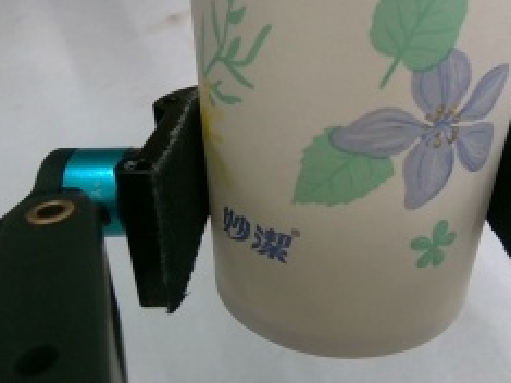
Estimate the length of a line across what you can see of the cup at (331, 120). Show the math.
True span ~ 5.5 cm
Opposite edges: (203, 120), (507, 120)
Span in the image = 507 - 203 = 304 px
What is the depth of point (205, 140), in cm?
9.2
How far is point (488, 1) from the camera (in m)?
0.07
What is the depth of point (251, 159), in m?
0.08
